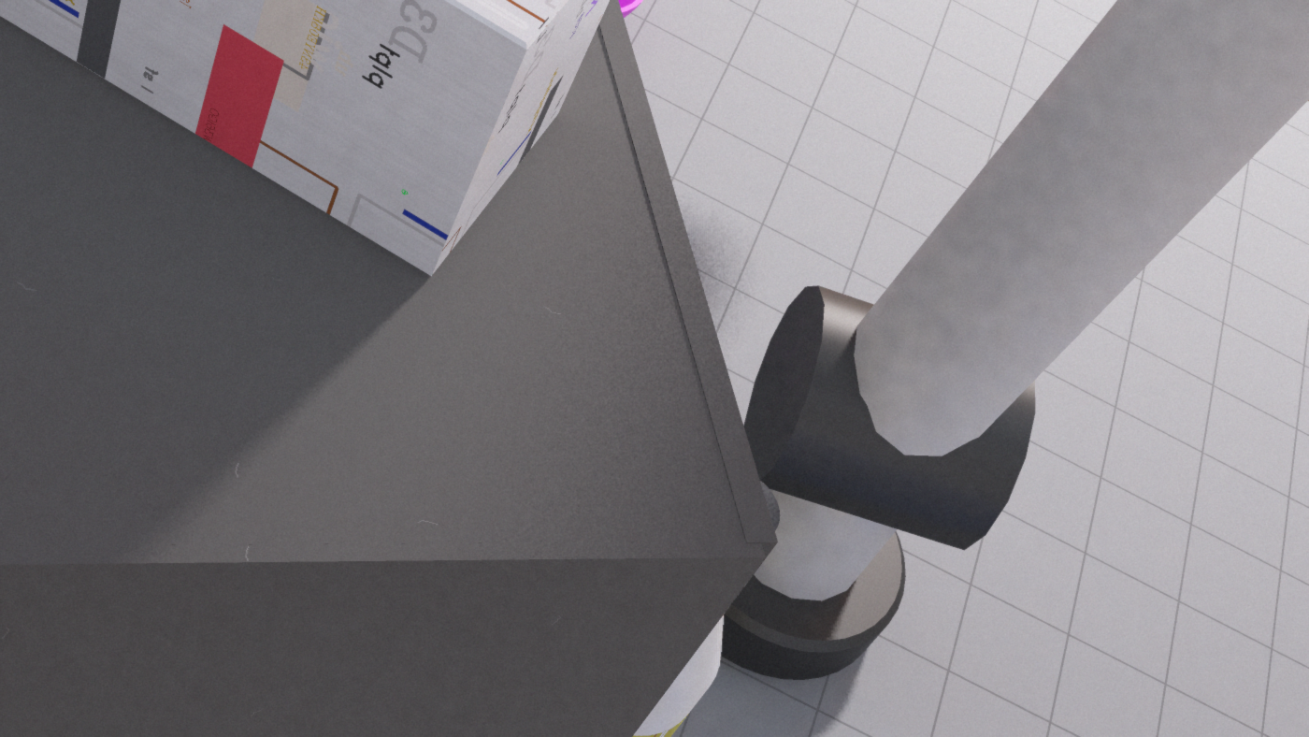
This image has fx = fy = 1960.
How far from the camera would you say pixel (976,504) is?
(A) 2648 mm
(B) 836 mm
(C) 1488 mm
(B)
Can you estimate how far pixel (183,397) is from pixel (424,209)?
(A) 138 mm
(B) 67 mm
(B)
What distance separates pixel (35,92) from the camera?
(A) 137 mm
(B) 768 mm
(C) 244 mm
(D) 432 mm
(D)
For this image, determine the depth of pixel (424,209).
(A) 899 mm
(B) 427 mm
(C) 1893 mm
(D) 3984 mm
(B)
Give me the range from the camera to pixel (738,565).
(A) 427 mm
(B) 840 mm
(A)
